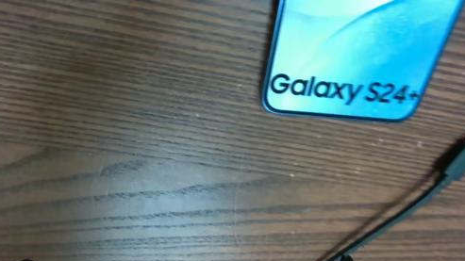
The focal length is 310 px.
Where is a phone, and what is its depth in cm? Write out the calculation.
Pixel: (357, 48)
Edge pixels: (268, 60), (437, 60)
Span in the image = 437 - 268 = 169 px
Actual span ≈ 7.5 cm
Depth = focal length × actual span / span in the image = 310 × 7.5 / 169 = 13.8 cm
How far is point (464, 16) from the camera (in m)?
0.133
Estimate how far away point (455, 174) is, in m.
0.163
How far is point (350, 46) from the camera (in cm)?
13.2
